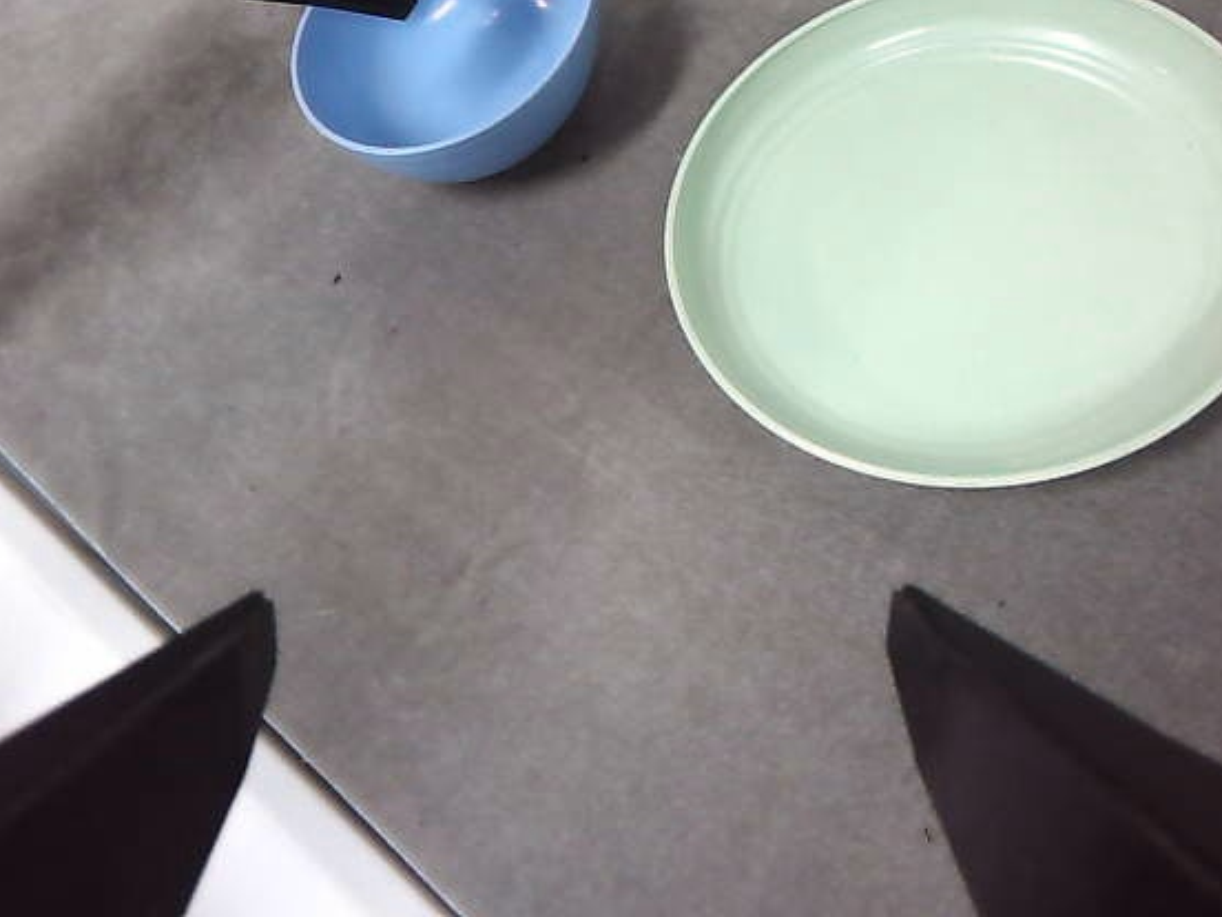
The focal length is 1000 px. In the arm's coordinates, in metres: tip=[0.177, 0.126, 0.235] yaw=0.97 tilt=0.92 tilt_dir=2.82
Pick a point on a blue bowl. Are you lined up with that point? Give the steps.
Blue bowl: at (450, 34)
Spot straight below the gripper: (825, 803)
Offset right in the picture: about -0.131 m
Offset up in the picture: about 0.331 m
Picture right, in the arm's axes = (cos(yaw), sin(yaw)) = (cos(0.97), sin(0.97)) = (0.565, 0.825)
Picture up, in the arm's axes = (-sin(yaw), cos(yaw)) = (-0.825, 0.565)
Move = offset right * picture right + offset up * picture up = -0.131 * (0.565, 0.825) + 0.331 * (-0.825, 0.565) = (-0.347, 0.079) m
Target = tip + move = (0.177, 0.126) + (-0.347, 0.079) = (-0.170, 0.205) m
Distance to move = sqrt((-0.347)^2 + 0.079^2) = 0.356 m
Lined up (within 0.02 m)? 0.356 >= 0.02, so no
